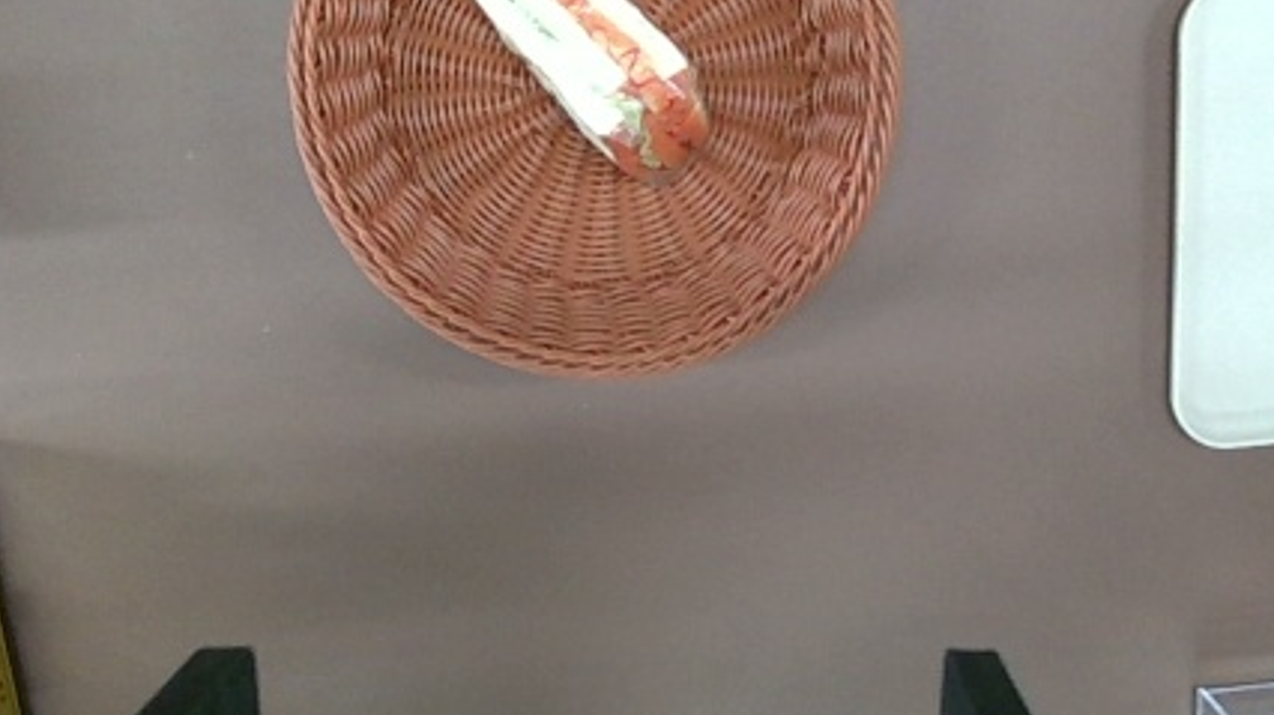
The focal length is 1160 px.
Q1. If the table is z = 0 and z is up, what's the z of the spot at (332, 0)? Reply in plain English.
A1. Relative to the table, the height of the spot at (332, 0) is 0.044 meters.

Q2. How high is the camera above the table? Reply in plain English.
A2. The lens's height over the table is 0.618 meters.

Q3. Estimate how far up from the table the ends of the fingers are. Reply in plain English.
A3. To bring its tips level with the table, the hand must descend 0.470 meters.

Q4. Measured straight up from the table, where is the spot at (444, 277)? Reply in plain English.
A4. Measured up from the table, the spot at (444, 277) is at 0.033 meters.

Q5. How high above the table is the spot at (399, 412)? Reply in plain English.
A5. The spot at (399, 412) is 0.000 meters above the table.

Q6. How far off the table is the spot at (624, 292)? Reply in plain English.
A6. Measured up from the table, the spot at (624, 292) is at 0.016 meters.

